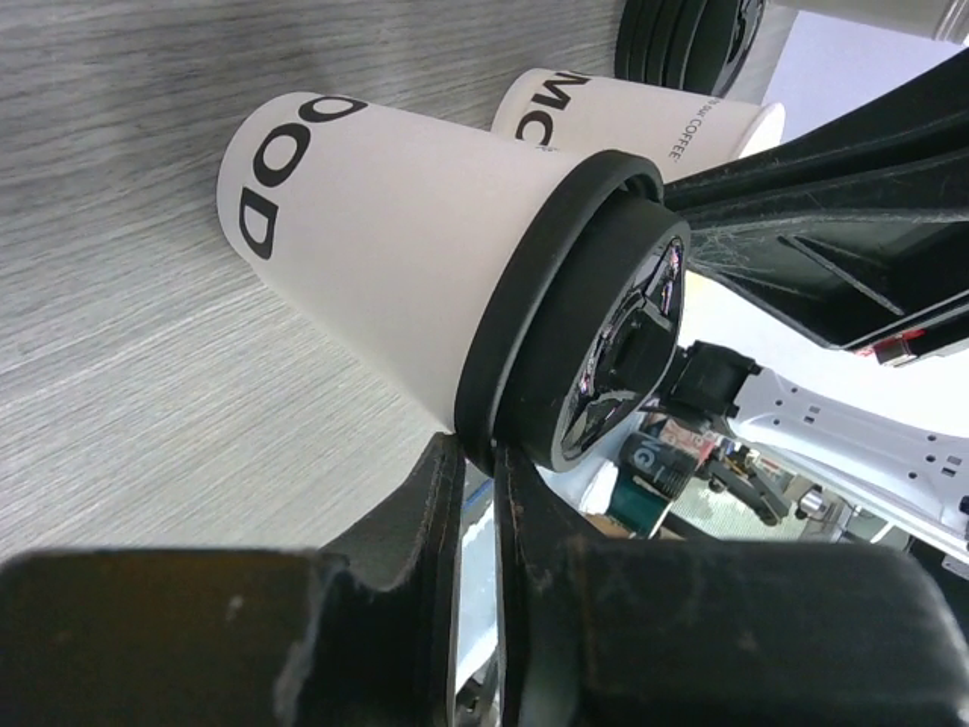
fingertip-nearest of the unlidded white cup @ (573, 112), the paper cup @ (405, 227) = The paper cup
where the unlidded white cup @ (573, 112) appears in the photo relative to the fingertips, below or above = Above
